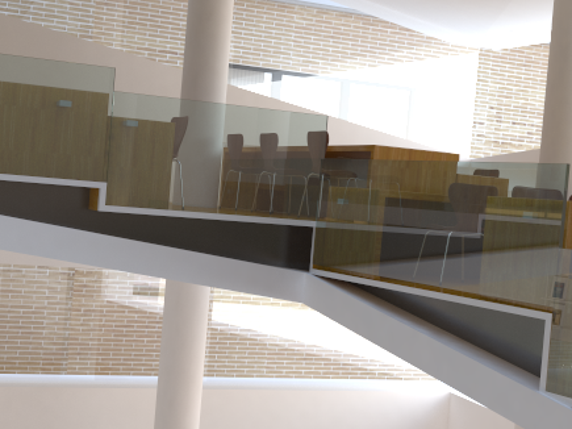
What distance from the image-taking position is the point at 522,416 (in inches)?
249

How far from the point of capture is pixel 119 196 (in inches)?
309

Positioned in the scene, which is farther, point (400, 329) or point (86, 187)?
point (86, 187)

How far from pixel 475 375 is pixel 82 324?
6.77m

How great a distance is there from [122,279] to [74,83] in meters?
5.33

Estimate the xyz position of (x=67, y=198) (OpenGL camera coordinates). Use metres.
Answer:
(-1.50, 0.11, -7.98)

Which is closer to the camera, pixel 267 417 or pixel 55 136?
pixel 55 136

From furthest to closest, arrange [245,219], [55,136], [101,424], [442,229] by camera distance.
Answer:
[101,424]
[245,219]
[55,136]
[442,229]

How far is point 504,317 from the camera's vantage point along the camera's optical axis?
6.93 m

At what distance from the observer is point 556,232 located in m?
6.25

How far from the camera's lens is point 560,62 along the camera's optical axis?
9.73m

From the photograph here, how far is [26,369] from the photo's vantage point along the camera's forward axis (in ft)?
40.6

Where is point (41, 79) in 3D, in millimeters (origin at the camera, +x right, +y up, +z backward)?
(-1597, 879, -7601)

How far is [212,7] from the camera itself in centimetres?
1081

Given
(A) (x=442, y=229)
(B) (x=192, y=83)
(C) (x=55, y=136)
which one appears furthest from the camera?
(B) (x=192, y=83)

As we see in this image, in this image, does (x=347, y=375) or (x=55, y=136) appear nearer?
(x=55, y=136)

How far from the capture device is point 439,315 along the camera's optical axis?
748 cm

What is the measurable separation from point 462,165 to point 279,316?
682 cm

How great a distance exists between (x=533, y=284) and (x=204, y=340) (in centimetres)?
514

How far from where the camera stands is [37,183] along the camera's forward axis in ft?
25.9

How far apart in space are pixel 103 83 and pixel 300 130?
1482 millimetres

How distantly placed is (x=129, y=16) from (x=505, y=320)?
7.04 meters

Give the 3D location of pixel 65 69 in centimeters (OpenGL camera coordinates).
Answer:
(-145, 95, -766)
